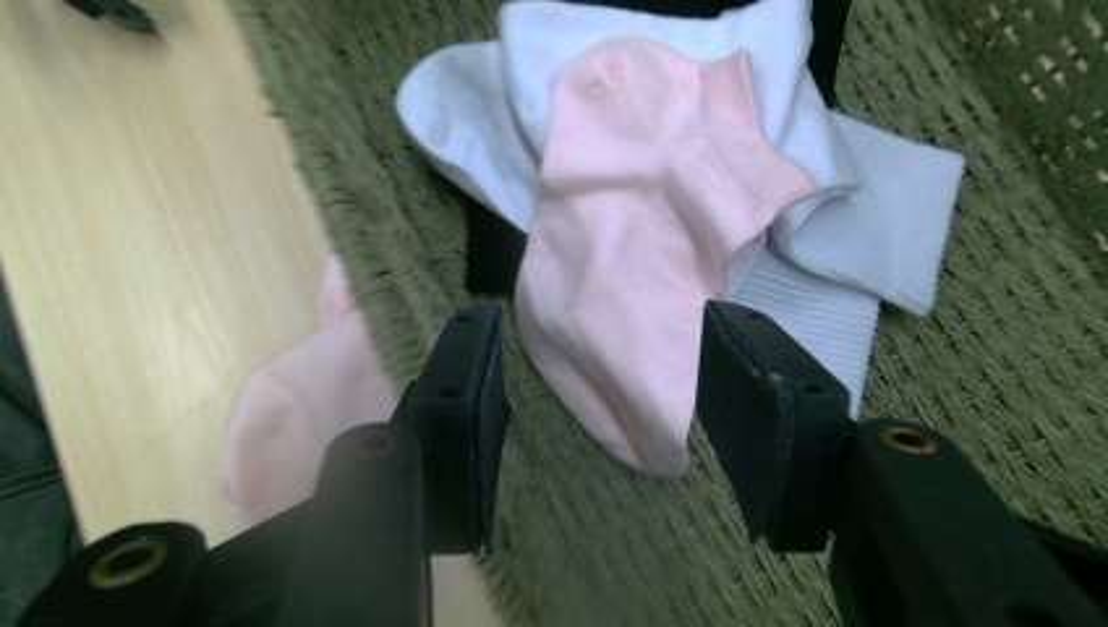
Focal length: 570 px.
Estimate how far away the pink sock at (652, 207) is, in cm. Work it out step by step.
True size ≈ 14.1 cm
Edges: (562, 402), (719, 63)
Size in the image = √((719 - 562)² + (402 - 63)²) = 374 px
Distance = focal length · true size / size in the image = 570 · 14.1 / 374 = 21.5 cm
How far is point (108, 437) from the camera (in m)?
0.25
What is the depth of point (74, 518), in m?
0.34
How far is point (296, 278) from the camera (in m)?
0.25
